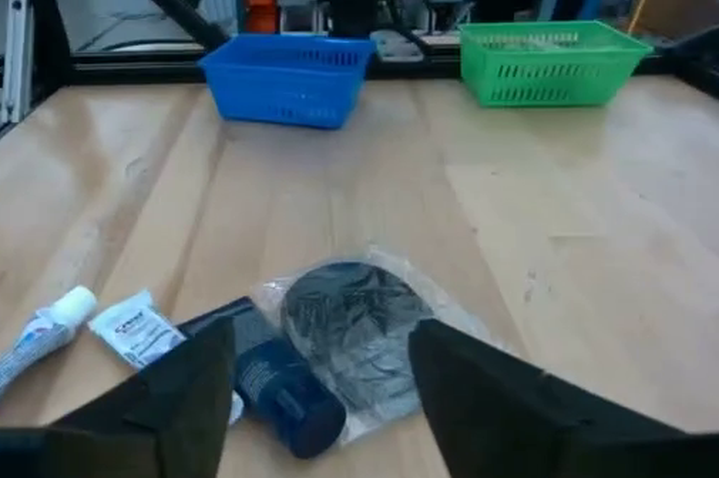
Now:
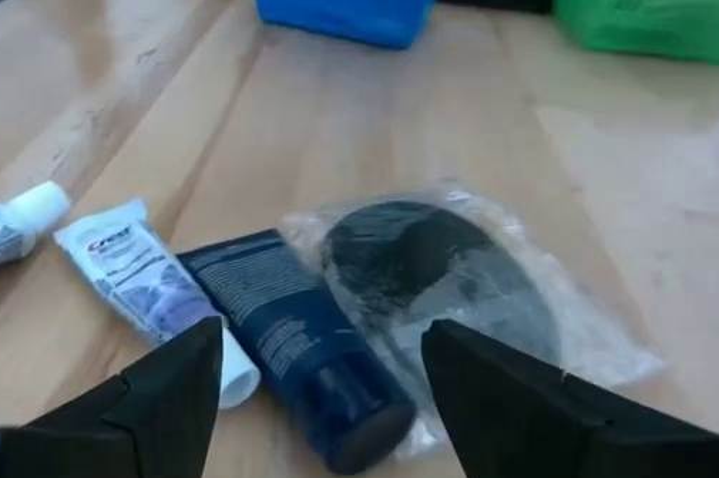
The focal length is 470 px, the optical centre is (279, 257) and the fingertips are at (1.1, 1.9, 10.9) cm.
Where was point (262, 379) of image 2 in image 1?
[244, 404]
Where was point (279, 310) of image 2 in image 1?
[253, 355]
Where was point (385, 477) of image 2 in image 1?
[334, 458]
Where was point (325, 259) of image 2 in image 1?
[283, 314]
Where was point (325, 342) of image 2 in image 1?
[281, 373]
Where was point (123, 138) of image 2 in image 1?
[125, 239]
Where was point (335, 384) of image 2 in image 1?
[290, 399]
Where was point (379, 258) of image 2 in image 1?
[321, 309]
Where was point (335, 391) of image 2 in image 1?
[290, 403]
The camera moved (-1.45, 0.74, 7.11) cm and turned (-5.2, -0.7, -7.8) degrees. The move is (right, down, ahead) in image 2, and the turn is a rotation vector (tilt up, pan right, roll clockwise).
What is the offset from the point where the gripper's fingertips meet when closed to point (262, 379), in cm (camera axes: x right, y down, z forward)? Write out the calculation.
Match in image 1: (244, 404)
Lens distortion: small
Without the rotation = (244, 404) rotated by (5.2, 0.7, 7.8) degrees = (234, 353)
Parallax in x = 234 − 262 = -28 px
Pixels from centre = 234 − 279 = -45 px
Depth = (focal length × move right − pixels from centre × move ahead) ÷ parallax = (470 × (-1.45) − (-45) × 7.11) ÷ (-28) = (-681.5 − (-319.95)) ÷ (-28) = -361.55 ÷ (-28) = 12.9 cm
Right of the camera = (x − centre x) × depth ÷ focal length = (262 − 279) × 12.9 ÷ 470 = -0.5 cm
Down from the camera = (y − centre y) × depth ÷ focal length = (379 − 257) × 12.9 ÷ 470 = 3.3 cm
Offset = (right, down, depth) − fingertips = (-0.5, 3.3, 12.9) − (1.1, 1.9, 10.9) = (-1.6, 1.4, 2.0) cm
Between the fingers? no
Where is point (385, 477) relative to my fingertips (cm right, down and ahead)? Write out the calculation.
Match in image 1: (334, 458)
Lens distortion: small
Without the rotation = (334, 458) rotated by (5.2, 0.7, 7.8) degrees = (314, 415)
Parallax in x = 314 − 385 = -71 px
Pixels from centre = 314 − 279 = 35 px
Depth = (focal length × move right − pixels from centre × move ahead) ÷ parallax = (470 × (-1.45) − 35 × 7.11) ÷ (-71) = (-681.5 − 248.85) ÷ (-71) = -930.35 ÷ (-71) = 13.1 cm
Right of the camera = (x − centre x) × depth ÷ focal length = (385 − 279) × 13.1 ÷ 470 = 3.0 cm
Down from the camera = (y − centre y) × depth ÷ focal length = (477 − 257) × 13.1 ÷ 470 = 6.1 cm
Offset = (right, down, depth) − fingertips = (3.0, 6.1, 13.1) − (1.1, 1.9, 10.9) = (1.9, 4.2, 2.2) cm
Between the fingers? no
